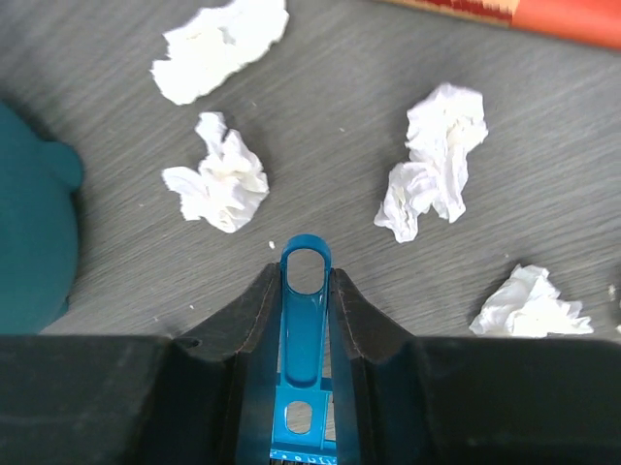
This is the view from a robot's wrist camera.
- In this image, is the small blue brush near (x=305, y=320) over 7cm away from the camera? Answer yes or no.
- yes
- Looking from the camera, how much further away is pixel (x=223, y=238) than pixel (x=330, y=392)? Use a full sentence.
- With pixel (x=330, y=392) set to zero depth, pixel (x=223, y=238) sits at 7.5cm.
- How far does the camera sit from pixel (x=372, y=62)? Use a full sentence.
- The depth of pixel (x=372, y=62) is 19.4cm.
- Measure the small blue brush near (x=305, y=320) to pixel (x=515, y=231), straight line. Use a full sentence.
- The real-world distance between the small blue brush near (x=305, y=320) and pixel (x=515, y=231) is approximately 12.3cm.
- how far away is pixel (x=250, y=393) from the camera in this shot
Use a full sentence.
- Pixel (x=250, y=393) lies at roughly 8.2cm from the camera.
- what depth is pixel (x=287, y=88) at
Use a full sentence.
- From the viewpoint of this photo, pixel (x=287, y=88) is 20.9cm away.
